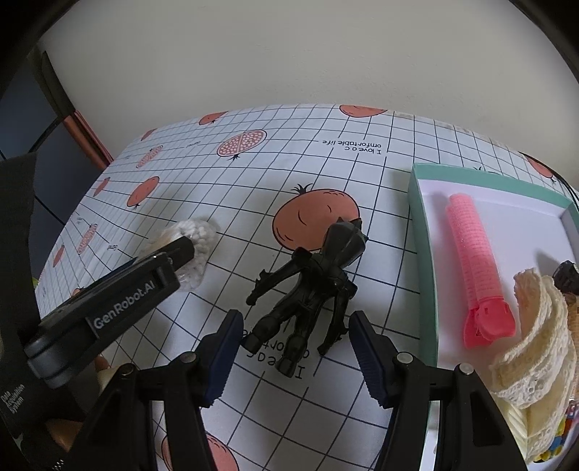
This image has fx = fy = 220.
### Guess how far the spot at pixel [199, 241] is from the lens.
The range from the camera to the spot at pixel [199, 241] is 16.4 cm.

### Checking: how far is the spot at pixel [287, 95] from the spot at pixel [266, 172]?
As the crow flies, the spot at pixel [287, 95] to the spot at pixel [266, 172] is 22.9 cm.

### Now determine: the spot at pixel [266, 172] or the spot at pixel [185, 85], which is farther from the camera?
Of the spot at pixel [266, 172] and the spot at pixel [185, 85], the more remote from the camera is the spot at pixel [185, 85].

### Is it the spot at pixel [275, 165] or the spot at pixel [287, 95] that's farther from the camera?
From the camera's viewpoint, the farther of the spot at pixel [275, 165] and the spot at pixel [287, 95] is the spot at pixel [287, 95].

### The spot at pixel [445, 118] is how far from the camera?
Along the camera's viewing axis, the spot at pixel [445, 118] is 23.8 cm out.

### How far away does the spot at pixel [200, 124] sit from the point where this was shot?
From the viewpoint of this photo, the spot at pixel [200, 124] is 36.4 cm away.

### what's the real distance the spot at pixel [185, 85] to the spot at pixel [275, 165]
The distance separating the spot at pixel [185, 85] and the spot at pixel [275, 165] is roughly 43.8 cm.

